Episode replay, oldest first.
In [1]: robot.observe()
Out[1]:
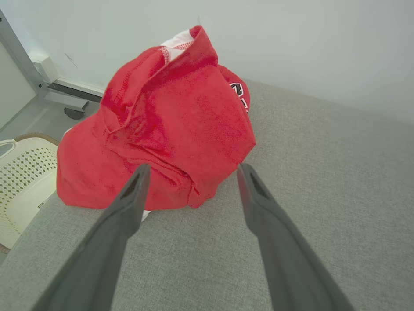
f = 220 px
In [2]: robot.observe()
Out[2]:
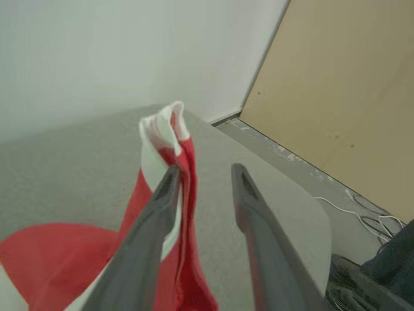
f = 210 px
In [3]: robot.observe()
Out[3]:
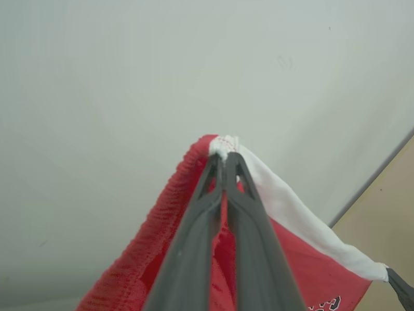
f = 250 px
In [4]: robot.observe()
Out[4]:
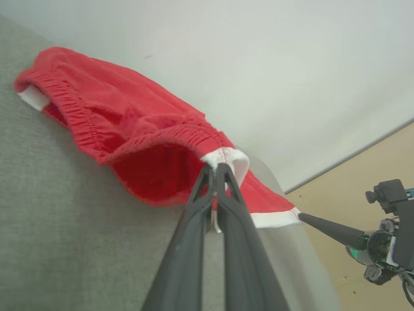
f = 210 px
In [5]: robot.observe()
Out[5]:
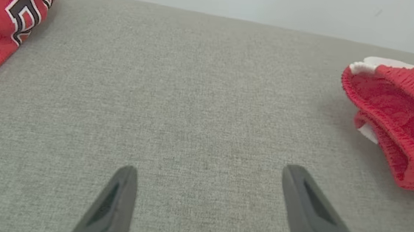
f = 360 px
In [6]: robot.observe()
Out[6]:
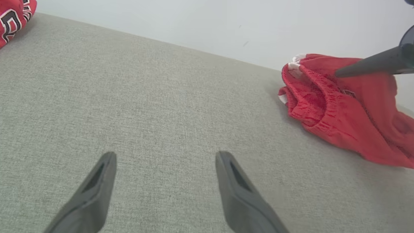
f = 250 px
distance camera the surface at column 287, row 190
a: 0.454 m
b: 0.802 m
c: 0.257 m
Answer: c: 0.257 m
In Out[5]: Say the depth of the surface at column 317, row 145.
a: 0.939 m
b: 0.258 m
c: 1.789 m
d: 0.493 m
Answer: b: 0.258 m
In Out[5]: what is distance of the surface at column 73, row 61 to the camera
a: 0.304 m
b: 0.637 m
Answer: a: 0.304 m
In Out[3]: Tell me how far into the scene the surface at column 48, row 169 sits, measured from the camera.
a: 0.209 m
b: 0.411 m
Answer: b: 0.411 m
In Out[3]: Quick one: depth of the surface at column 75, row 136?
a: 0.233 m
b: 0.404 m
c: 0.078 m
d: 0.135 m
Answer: b: 0.404 m
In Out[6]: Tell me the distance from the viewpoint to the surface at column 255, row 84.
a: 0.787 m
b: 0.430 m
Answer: b: 0.430 m
